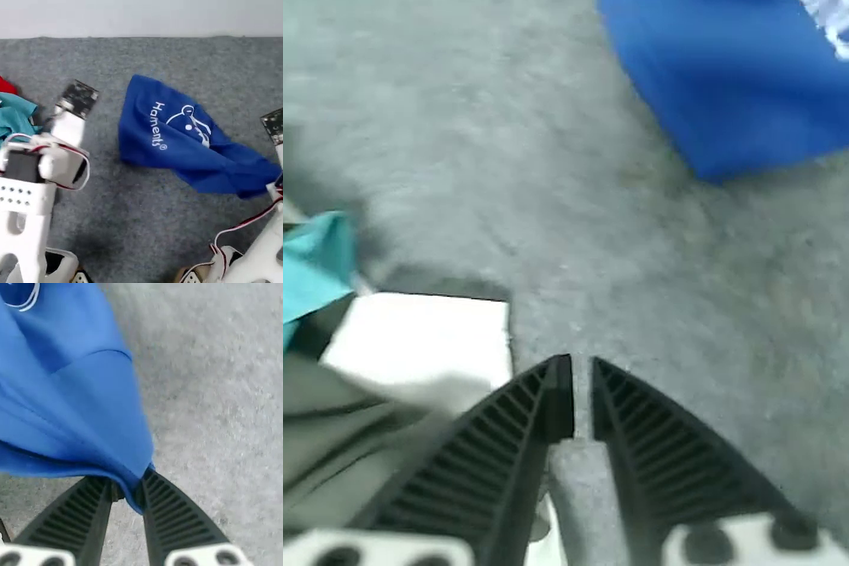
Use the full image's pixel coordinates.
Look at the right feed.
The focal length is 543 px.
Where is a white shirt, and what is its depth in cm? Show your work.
Position in the image: (420, 343)
Edge pixels: (328, 346), (511, 361)
Size in pixels = √((511 - 328)² + (361 - 346)²) = 184 px
Real size ≈ 7.8 cm
Depth = focal length × real size / size in pixels = 543 × 7.8 / 184 = 23.0 cm
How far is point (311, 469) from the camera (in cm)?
22.0
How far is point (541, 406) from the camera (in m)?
0.11
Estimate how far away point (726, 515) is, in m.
0.08
